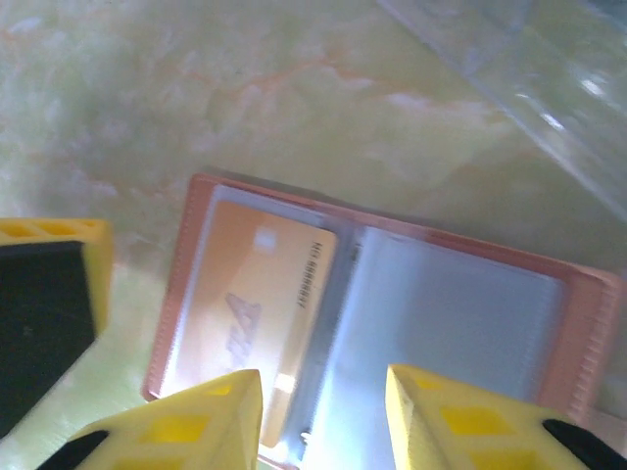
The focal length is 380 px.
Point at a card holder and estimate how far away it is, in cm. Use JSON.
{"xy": [510, 322], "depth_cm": 12.5}
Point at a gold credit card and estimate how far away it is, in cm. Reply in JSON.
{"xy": [266, 261], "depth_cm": 15.4}
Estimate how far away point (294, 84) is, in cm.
15.9
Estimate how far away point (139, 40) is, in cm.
19.2
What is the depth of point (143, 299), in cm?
18.1
